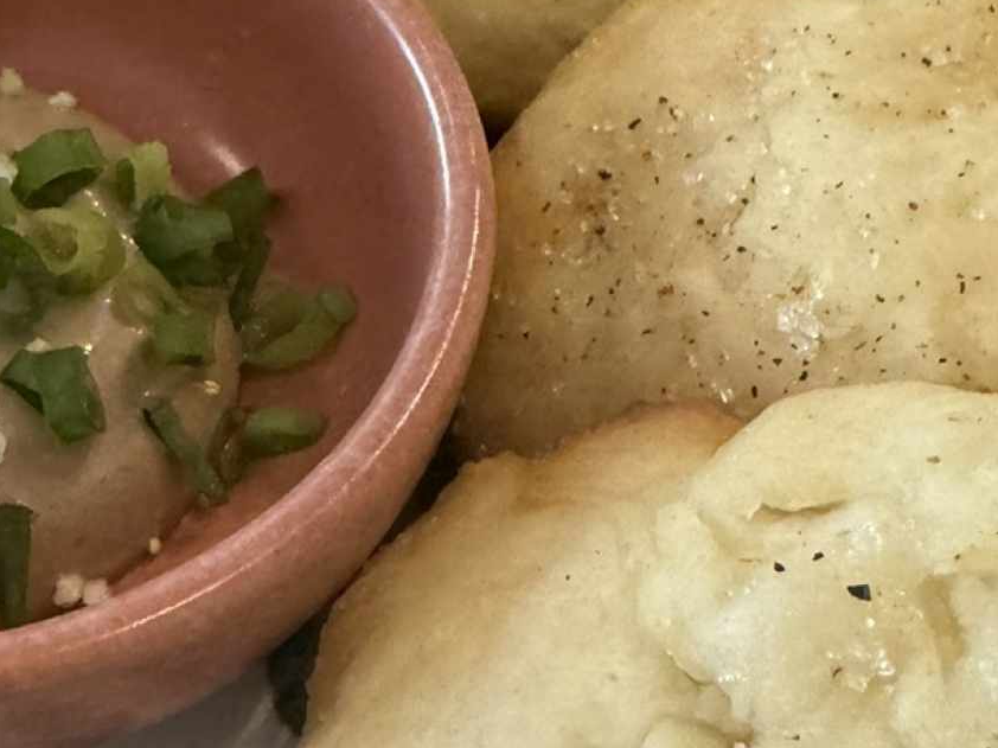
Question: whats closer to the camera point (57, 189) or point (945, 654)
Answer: point (945, 654)

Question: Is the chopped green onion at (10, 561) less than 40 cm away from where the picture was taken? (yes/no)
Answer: yes

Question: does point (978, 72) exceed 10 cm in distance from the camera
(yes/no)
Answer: yes

